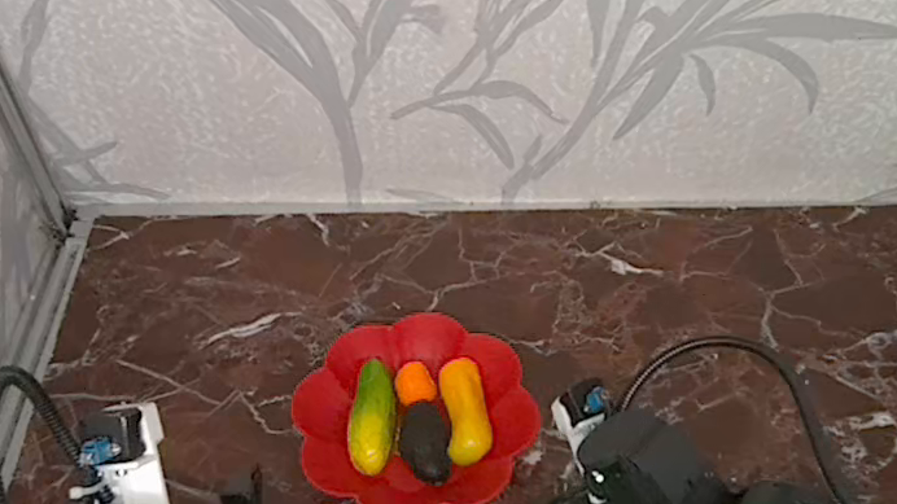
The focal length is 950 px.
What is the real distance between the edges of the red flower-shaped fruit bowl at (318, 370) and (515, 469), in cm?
23.7
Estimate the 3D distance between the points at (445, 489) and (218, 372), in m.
0.305
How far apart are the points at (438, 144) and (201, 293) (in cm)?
34.6
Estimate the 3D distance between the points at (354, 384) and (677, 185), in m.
0.522
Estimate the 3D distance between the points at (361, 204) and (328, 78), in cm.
20.0
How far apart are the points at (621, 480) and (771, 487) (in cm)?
9.7
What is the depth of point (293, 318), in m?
1.133
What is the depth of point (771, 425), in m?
1.039
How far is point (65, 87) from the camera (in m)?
1.127
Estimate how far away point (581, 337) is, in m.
1.115
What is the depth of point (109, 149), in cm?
120.2
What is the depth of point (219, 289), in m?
1.157
